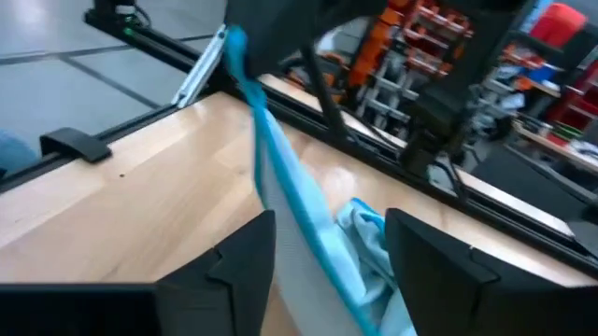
So how far away from us is point <542, 186> in this picture? (in m) Answer in JSON.

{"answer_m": 1.59}

which of point <564, 130> and point <244, 217> does the camera see from farther away
Answer in JSON.

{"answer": "point <564, 130>"}

Of the two, point <271, 227> and point <34, 70>, which is closest to the camera? Answer in JSON.

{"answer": "point <271, 227>"}

